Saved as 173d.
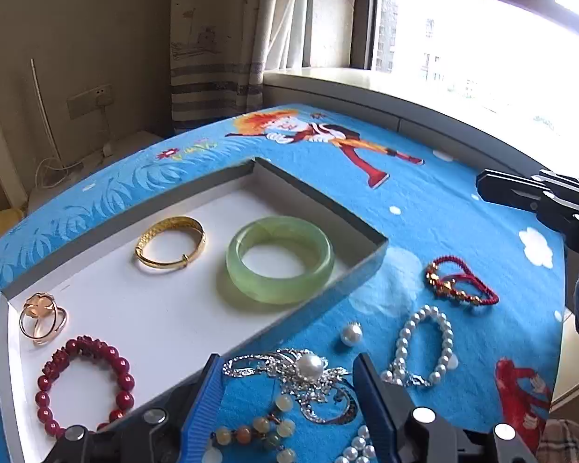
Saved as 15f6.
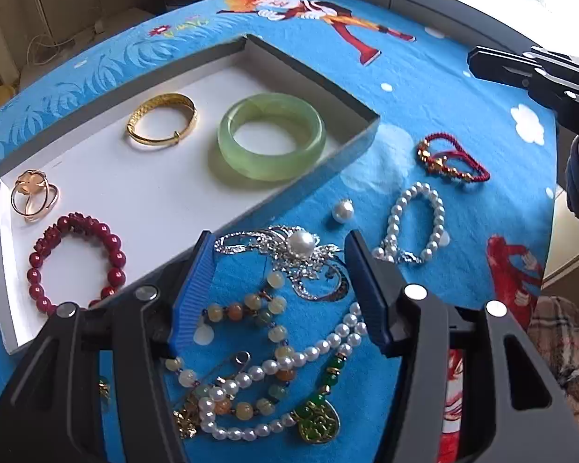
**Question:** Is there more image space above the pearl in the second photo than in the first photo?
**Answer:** no

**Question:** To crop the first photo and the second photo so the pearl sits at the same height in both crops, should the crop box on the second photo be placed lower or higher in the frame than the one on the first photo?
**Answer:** higher

